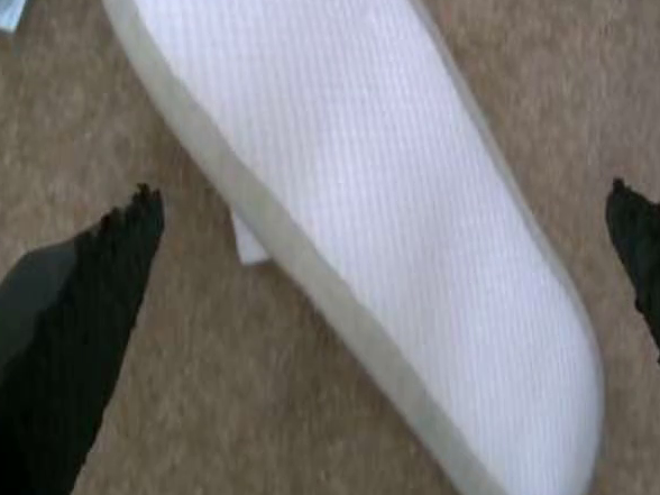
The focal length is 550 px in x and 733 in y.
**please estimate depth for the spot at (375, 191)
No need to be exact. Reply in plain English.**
Estimated at 185mm.

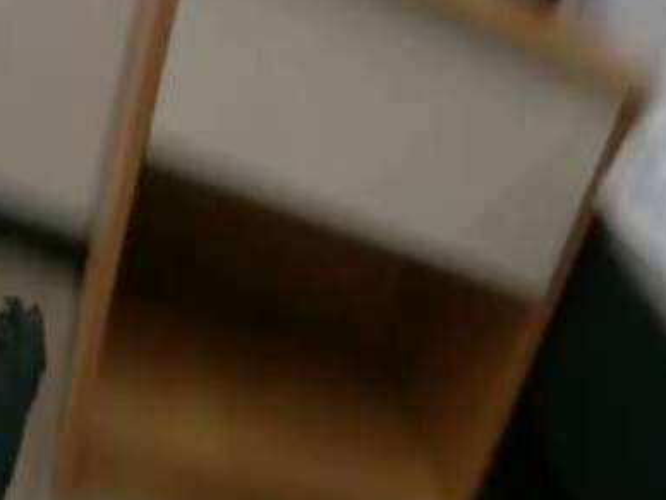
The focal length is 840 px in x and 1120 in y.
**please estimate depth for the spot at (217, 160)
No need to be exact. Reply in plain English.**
Estimated at 660mm.

